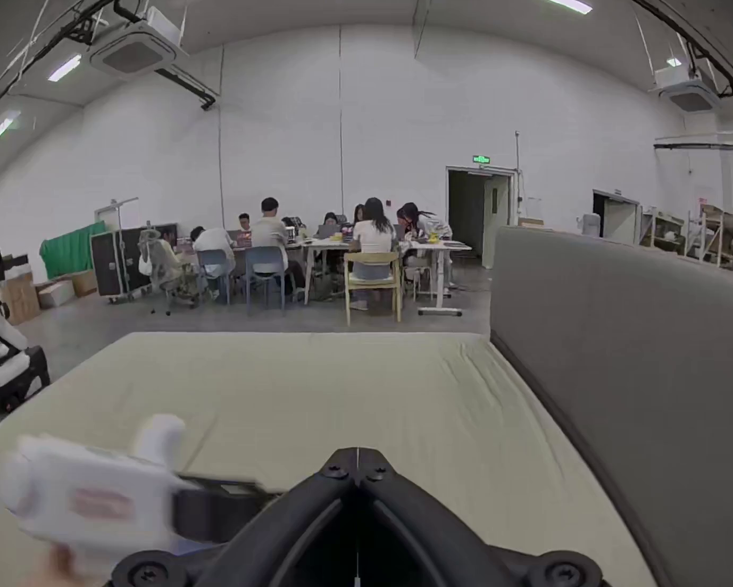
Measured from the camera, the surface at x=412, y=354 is 1.2 m away.
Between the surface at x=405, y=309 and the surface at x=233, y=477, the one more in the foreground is the surface at x=233, y=477.
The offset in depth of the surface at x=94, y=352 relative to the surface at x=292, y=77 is -3.0 m.
